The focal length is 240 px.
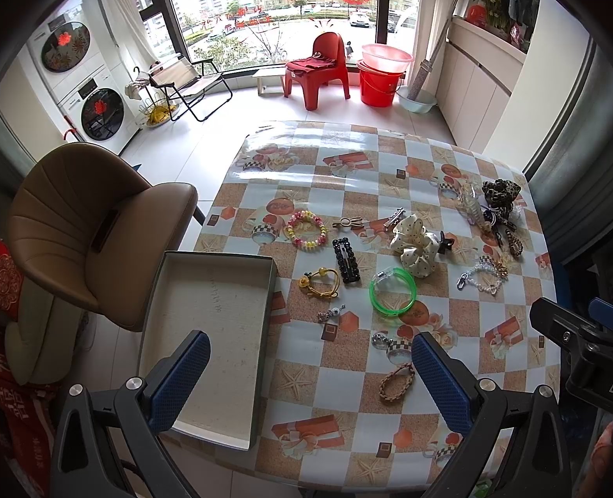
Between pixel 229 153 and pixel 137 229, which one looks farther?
pixel 229 153

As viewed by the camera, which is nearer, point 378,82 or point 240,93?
point 378,82

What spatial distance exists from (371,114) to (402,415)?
1.78 metres

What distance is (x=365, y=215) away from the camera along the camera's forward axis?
0.43 meters

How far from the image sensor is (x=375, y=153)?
49.8cm

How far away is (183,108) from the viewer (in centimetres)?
183.2

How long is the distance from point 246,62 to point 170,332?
233.0cm

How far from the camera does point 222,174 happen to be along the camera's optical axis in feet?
4.34

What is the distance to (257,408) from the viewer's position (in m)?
0.28

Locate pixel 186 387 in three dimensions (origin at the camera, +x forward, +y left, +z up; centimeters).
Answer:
(8.3, 5.3, -6.0)

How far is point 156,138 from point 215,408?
7.199 feet

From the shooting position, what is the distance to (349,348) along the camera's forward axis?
32.8 centimetres

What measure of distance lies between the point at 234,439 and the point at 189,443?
90 millimetres

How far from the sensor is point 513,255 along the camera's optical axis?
370mm

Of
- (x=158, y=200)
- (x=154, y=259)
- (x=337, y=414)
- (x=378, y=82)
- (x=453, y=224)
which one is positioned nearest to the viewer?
(x=337, y=414)

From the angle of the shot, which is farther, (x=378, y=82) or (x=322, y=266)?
(x=378, y=82)

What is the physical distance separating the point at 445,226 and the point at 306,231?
26.8cm

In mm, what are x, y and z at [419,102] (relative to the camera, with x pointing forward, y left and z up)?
(1459, -856, 1142)

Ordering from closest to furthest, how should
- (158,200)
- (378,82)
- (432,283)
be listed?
(432,283), (158,200), (378,82)

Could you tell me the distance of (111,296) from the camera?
527 millimetres

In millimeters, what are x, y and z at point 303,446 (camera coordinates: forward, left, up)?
(260, 5, -283)

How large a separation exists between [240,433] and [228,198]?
0.43 meters

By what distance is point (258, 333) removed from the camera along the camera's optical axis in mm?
345
